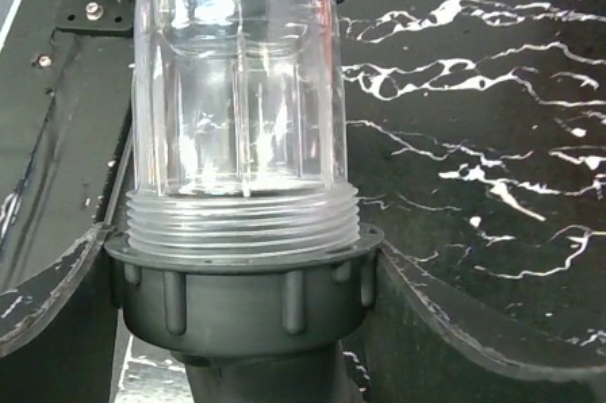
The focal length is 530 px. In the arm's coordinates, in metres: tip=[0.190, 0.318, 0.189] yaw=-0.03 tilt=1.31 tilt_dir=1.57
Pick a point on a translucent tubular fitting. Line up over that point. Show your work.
Translucent tubular fitting: pixel (241, 171)
Going straight down, the gripper lands at: (247, 242)
Error right in the image ≈ 0.005 m
Error up in the image ≈ 0.001 m
Image right, in the arm's axes = (cos(yaw), sin(yaw)) = (cos(-0.03), sin(-0.03)) = (1.000, -0.030)
Image up, in the arm's axes = (-sin(yaw), cos(yaw)) = (0.030, 1.000)
Move = error right * image right + error up * image up = 0.005 * (1.000, -0.030) + 0.001 * (0.030, 1.000) = (0.005, 0.001) m
New position = tip + move = (0.190, 0.318) + (0.005, 0.001) = (0.195, 0.319) m
Length of the move = sqrt(0.005^2 + 0.001^2) = 0.005 m
Lined up already (within 0.02 m)? 0.005 < 0.02, so yes
